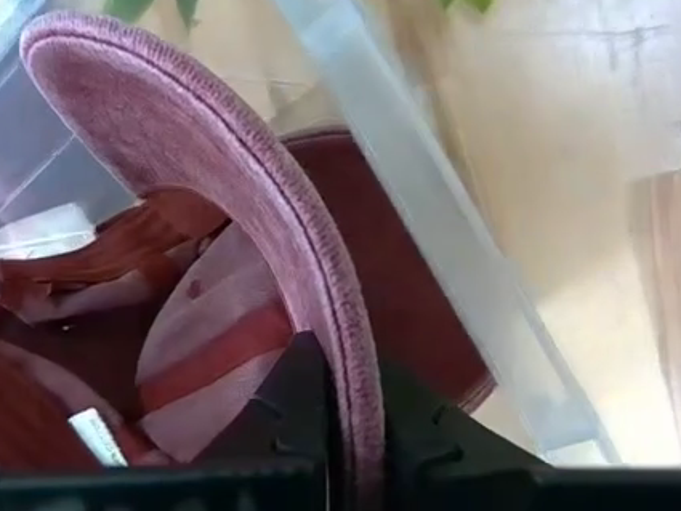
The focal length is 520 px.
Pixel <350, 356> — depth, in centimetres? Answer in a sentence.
In this image, the depth of pixel <350, 356> is roughly 7.7cm.
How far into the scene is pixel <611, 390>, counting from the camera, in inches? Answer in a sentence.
Relative to the camera, pixel <611, 390> sits at a depth of 9.5in.
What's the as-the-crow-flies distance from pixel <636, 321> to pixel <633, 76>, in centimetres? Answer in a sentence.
The vector from pixel <636, 321> to pixel <633, 76> has a length of 10.0cm.
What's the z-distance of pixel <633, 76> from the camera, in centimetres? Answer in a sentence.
Pixel <633, 76> sits 21.0cm from the camera.
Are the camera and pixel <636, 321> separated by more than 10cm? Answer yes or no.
Yes
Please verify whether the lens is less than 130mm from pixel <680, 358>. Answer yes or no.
No
